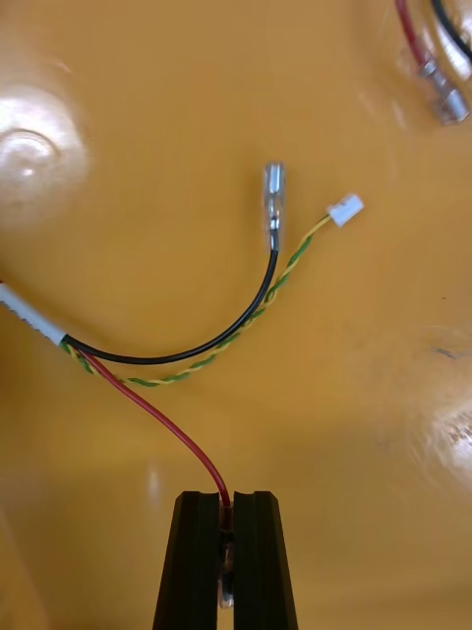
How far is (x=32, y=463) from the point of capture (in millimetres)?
131

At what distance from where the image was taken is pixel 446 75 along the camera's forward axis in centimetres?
9.3

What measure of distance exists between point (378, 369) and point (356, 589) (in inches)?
3.61

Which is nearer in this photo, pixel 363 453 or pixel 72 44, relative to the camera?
pixel 72 44

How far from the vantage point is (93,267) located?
0.366 feet

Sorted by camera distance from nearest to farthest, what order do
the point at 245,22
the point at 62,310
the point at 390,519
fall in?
1. the point at 245,22
2. the point at 62,310
3. the point at 390,519

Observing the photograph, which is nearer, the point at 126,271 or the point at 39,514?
the point at 126,271

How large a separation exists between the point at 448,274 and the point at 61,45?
119 mm

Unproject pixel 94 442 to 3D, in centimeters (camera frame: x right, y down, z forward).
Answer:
(-4.4, 4.3, 12.9)

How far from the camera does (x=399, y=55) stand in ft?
0.31

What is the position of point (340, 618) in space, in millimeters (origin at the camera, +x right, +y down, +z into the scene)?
(44, 119, 151)

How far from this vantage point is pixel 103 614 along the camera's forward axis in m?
0.15

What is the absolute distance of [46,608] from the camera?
15.1 cm

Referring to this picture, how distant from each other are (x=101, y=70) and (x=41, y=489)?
5.24 inches

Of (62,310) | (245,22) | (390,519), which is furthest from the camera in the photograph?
(390,519)

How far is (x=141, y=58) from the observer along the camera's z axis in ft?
0.32

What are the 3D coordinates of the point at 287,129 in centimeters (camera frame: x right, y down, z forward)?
(1.6, -4.8, 10.0)

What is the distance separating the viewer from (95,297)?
0.375 feet

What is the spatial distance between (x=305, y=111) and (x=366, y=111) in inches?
0.61

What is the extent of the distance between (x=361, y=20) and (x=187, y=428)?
0.12 meters

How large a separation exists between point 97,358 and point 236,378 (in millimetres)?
43

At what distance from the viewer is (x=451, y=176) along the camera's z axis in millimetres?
102

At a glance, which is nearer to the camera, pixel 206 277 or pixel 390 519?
pixel 206 277
